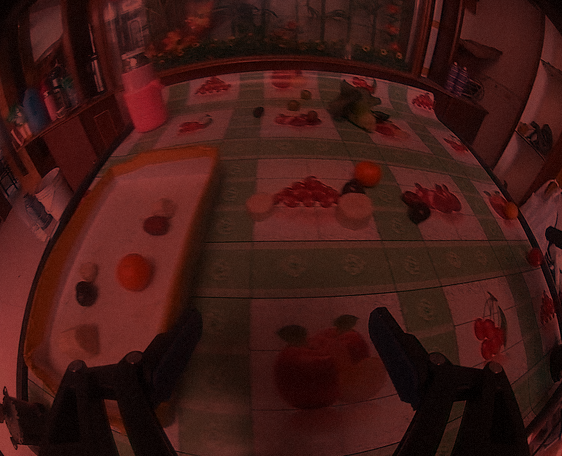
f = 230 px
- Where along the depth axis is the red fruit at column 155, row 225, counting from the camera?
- 22.0cm
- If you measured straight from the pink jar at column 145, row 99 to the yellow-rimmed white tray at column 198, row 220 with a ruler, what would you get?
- 34.6cm
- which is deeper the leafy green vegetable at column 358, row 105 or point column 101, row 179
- the leafy green vegetable at column 358, row 105
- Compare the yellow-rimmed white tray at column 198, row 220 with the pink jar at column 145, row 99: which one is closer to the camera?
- the yellow-rimmed white tray
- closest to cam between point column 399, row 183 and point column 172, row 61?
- point column 399, row 183
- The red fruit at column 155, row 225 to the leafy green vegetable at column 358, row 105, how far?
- 39.0cm
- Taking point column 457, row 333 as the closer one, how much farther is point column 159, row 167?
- 11.8cm
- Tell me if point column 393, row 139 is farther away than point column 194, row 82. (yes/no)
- no
